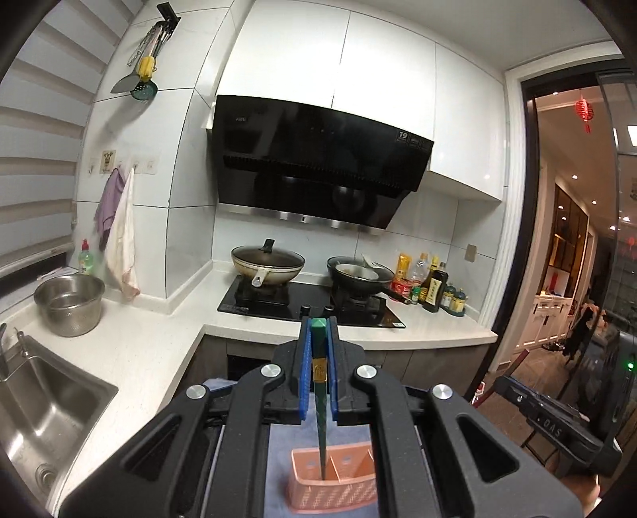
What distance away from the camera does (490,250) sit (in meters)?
1.095

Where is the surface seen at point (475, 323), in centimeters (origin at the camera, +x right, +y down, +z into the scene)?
(86.0, 35.3, 110.8)

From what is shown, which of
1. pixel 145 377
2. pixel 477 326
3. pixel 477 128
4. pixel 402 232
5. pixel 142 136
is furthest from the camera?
pixel 402 232

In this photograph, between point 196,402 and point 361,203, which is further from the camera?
point 361,203

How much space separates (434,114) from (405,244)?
787 mm

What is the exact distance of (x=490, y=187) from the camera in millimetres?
991

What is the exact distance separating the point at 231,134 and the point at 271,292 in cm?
67.8

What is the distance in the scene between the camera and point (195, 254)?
98.3cm

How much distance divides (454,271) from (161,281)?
1560 mm

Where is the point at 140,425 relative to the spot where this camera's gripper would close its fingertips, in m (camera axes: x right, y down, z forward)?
(-0.335, 0.278, 0.154)

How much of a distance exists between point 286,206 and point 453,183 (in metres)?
0.843

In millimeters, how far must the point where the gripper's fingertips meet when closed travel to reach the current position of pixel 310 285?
1188

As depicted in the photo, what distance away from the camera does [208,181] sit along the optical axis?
984mm

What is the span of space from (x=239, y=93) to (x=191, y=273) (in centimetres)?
75.8

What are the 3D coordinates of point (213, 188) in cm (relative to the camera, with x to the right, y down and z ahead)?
(-51.4, -34.3, 108.3)

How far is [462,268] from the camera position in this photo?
4.348ft

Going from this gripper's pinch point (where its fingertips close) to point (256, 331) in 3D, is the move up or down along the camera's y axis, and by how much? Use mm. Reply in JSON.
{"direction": "down", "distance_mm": 204}

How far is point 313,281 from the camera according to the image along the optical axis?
1356 mm

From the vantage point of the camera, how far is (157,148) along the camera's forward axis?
592 mm

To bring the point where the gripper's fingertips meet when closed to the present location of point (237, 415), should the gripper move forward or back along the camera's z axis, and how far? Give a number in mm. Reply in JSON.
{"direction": "back", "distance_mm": 78}

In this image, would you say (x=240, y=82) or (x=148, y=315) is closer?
(x=148, y=315)

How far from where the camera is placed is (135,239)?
640mm

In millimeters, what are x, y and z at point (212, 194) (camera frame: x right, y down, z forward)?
(-522, -316, 1097)

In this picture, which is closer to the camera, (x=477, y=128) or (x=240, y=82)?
(x=240, y=82)

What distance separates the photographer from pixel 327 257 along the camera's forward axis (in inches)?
53.59

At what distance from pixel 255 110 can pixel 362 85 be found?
0.437m

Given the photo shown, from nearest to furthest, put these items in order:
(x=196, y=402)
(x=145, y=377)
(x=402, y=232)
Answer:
(x=196, y=402) < (x=145, y=377) < (x=402, y=232)
